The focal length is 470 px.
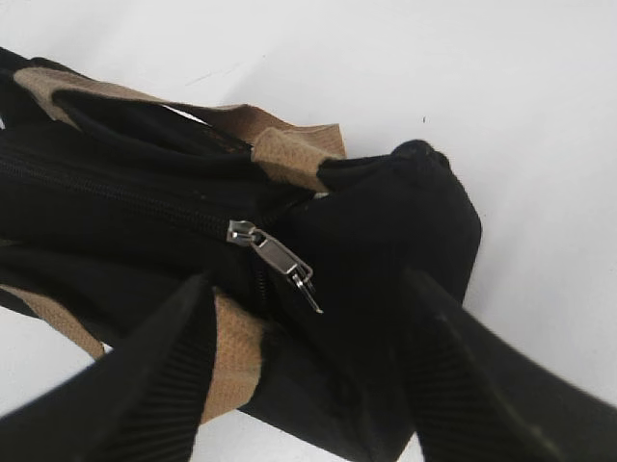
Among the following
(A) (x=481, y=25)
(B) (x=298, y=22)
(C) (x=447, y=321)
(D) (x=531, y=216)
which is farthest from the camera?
(B) (x=298, y=22)

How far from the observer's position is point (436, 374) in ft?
0.297

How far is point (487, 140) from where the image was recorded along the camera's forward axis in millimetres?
319

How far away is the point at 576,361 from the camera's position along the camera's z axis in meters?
0.274

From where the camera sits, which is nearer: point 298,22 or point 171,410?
point 171,410

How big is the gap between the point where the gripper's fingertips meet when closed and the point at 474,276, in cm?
20.7

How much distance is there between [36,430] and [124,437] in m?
0.011

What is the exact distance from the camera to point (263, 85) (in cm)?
38.2

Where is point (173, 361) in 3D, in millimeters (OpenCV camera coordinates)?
(-25, 27, 86)

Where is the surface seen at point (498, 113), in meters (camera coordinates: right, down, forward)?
(0.127, -0.068, 0.321)

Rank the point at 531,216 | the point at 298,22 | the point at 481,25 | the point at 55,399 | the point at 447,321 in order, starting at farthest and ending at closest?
the point at 298,22 > the point at 481,25 > the point at 531,216 > the point at 447,321 > the point at 55,399

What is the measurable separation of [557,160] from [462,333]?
0.840ft

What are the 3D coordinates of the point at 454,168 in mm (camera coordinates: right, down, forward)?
(97, -30, 321)

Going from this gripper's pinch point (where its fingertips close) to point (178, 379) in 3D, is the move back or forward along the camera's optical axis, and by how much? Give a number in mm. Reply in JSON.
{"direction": "back", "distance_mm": 31}

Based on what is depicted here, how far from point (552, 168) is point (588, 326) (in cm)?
9.8

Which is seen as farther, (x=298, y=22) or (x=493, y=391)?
(x=298, y=22)

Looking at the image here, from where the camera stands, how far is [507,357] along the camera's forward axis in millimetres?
82

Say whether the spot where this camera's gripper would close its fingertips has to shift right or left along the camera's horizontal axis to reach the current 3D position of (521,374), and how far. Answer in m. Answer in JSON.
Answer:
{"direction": "right", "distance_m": 0.035}

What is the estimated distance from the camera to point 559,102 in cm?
31.1

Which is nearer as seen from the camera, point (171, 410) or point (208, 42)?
point (171, 410)

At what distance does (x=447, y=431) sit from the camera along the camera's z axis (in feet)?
0.278

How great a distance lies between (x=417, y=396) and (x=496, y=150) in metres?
0.250

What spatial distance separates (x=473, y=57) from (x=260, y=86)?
163 mm

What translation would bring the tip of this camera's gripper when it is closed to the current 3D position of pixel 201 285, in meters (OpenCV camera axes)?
(-0.024, -0.009, -0.013)

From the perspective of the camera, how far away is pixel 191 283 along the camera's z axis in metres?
0.110

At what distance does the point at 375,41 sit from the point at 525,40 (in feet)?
0.344

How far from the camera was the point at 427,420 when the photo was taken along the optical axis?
97 millimetres
